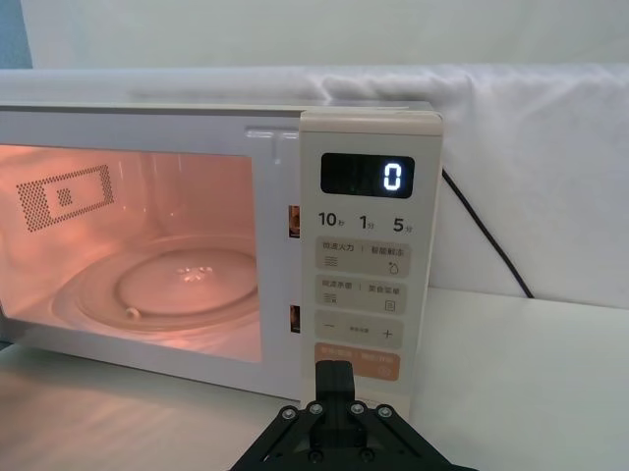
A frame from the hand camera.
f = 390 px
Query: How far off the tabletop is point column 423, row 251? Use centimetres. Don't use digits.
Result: eighteen centimetres
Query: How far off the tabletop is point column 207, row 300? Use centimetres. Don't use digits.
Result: five centimetres
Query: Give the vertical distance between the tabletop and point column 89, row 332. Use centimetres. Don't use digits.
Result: five centimetres
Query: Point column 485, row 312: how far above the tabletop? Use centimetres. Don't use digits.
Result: zero centimetres
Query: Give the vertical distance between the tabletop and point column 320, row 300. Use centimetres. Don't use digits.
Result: fourteen centimetres
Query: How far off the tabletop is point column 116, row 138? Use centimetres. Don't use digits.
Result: twenty-three centimetres
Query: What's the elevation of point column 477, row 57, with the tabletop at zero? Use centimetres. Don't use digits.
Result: thirty-one centimetres
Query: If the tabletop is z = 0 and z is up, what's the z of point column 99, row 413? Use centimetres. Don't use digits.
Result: zero centimetres
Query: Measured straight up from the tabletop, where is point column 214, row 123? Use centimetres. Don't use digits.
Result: twenty-five centimetres
